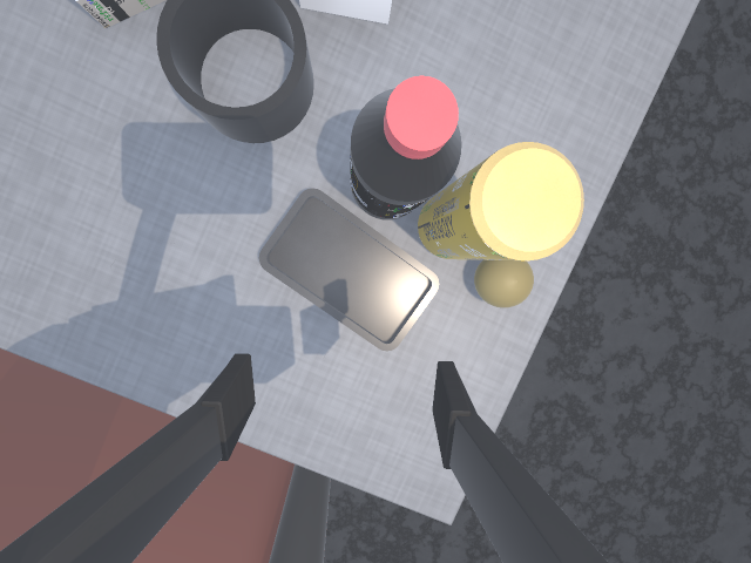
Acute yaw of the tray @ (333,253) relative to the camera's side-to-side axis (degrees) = 36
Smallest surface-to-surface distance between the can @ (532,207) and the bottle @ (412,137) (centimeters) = 0.4
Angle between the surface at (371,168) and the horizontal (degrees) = 59
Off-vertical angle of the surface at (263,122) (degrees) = 0
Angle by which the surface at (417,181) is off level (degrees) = 59
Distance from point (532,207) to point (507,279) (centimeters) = 10.4
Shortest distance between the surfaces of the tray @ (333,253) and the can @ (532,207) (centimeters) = 1.2
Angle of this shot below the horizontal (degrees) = 84
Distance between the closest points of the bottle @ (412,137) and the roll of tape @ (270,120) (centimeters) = 5.1
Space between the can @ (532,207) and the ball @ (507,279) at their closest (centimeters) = 0.8
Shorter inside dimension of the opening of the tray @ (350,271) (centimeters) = 6.1
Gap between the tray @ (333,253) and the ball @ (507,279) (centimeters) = 2.7
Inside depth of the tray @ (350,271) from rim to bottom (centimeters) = 0.8
